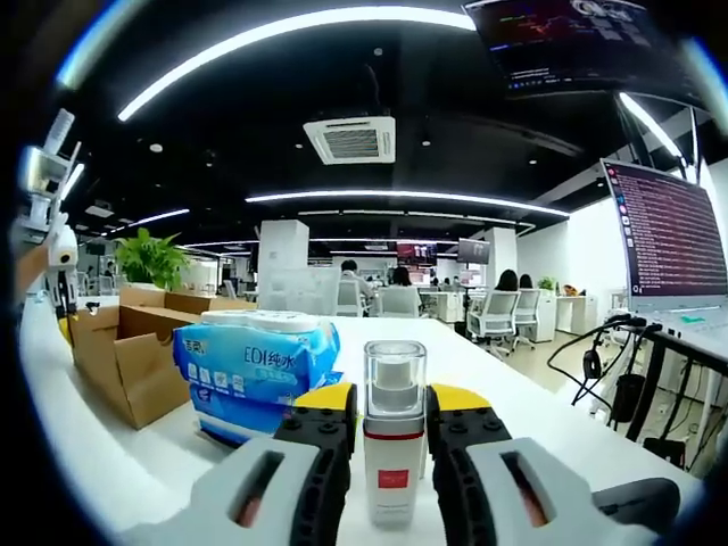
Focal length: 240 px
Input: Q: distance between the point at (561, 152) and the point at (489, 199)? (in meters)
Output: about 1.785 meters
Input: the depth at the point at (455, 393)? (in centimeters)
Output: about 9.4 centimeters
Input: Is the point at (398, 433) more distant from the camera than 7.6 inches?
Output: no
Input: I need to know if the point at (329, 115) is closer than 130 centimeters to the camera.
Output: no
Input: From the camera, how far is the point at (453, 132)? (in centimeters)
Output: about 250.9 centimeters
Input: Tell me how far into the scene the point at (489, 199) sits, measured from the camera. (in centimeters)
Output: about 409.7 centimeters
